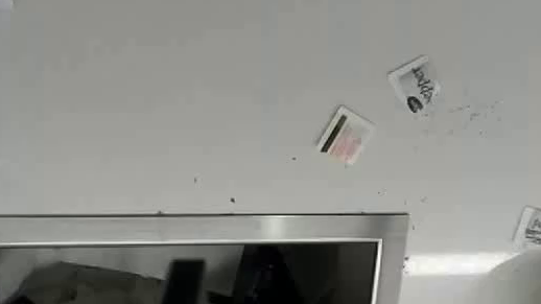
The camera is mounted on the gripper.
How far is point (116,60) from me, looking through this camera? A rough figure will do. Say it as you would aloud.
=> Forty-one centimetres.
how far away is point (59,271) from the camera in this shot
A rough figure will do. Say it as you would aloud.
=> Sixty-seven centimetres.
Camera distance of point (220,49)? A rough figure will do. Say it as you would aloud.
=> Forty-one centimetres.
